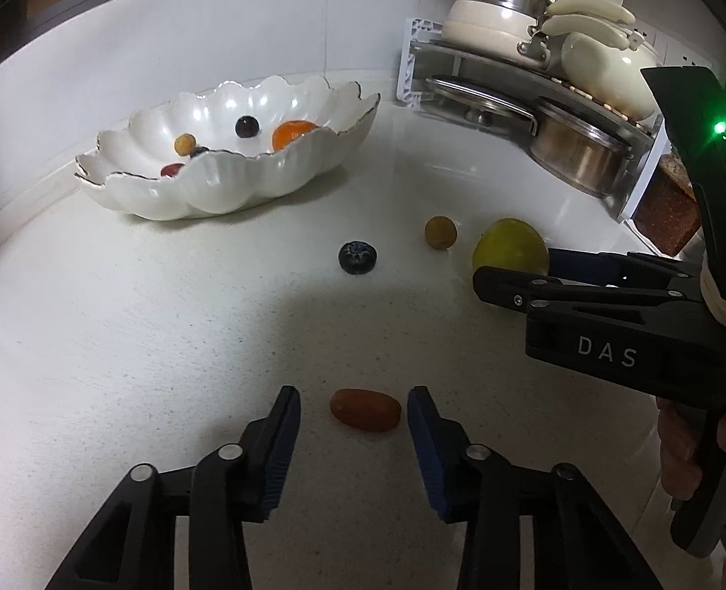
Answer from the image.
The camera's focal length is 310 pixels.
### Compared with point [289, 364], is point [456, 500] closer to the camera? (Y/N)
Y

### How far from the camera would you say point [298, 92] is?
31.3 centimetres

### Which of point [384, 505] and point [211, 248] is at the front, depth-wise?
Point [384, 505]

### Point [211, 300] — depth?
16.4 centimetres

### Compute the depth of point [388, 442] in camera coordinates.
12.1 centimetres

### How far do you reckon point [211, 300] is from point [384, 505]?
13.9 centimetres

### What's the as-the-crow-flies distance from point [456, 500] to point [289, 364]?
10.2 centimetres

